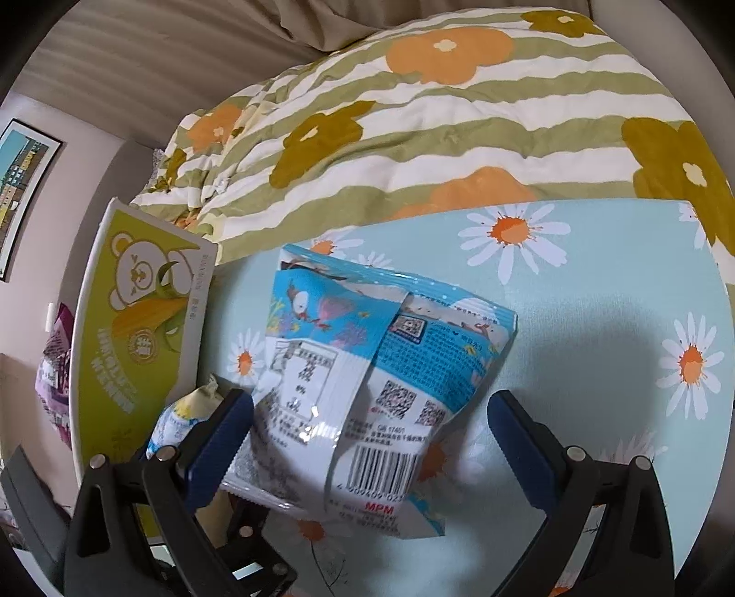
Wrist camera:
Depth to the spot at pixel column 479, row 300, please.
Approximately 0.123 m.
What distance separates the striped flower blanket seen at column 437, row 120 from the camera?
Approximately 0.380 m.
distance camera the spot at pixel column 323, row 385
Approximately 0.094 m.
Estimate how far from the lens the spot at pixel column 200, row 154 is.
Approximately 0.758 m.
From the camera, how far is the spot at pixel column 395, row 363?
Approximately 0.092 m.
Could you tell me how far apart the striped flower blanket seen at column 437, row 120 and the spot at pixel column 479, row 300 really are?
Approximately 0.413 m.
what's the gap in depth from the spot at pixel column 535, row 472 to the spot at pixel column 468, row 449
Approximately 0.050 m.
